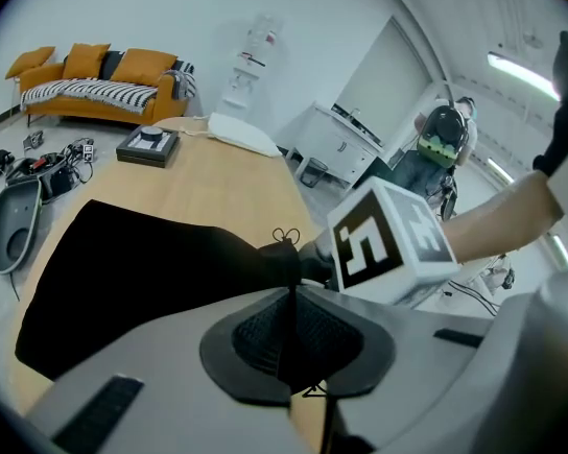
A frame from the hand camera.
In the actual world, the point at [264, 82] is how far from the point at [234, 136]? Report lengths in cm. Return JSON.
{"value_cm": 136.6}
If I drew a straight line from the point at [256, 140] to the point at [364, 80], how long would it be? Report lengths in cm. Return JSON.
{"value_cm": 216.8}
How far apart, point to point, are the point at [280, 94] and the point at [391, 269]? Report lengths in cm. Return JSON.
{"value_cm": 193.5}
